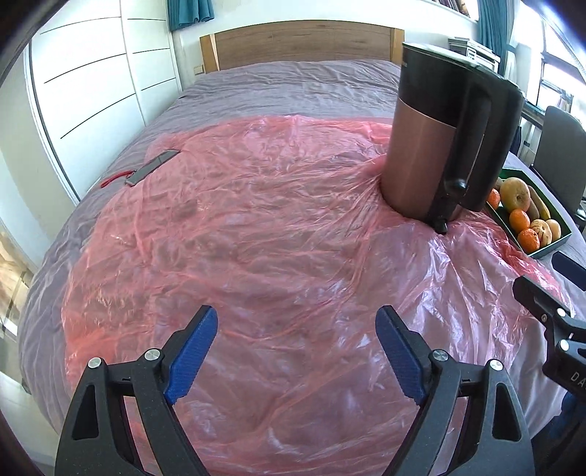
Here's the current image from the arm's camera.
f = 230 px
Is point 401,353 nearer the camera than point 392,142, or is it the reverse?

point 401,353

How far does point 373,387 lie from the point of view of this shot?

14.4 cm

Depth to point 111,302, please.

21.2 cm

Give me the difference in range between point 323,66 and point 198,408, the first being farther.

88.2 cm

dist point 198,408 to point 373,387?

14.3 cm

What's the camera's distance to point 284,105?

61.9 cm

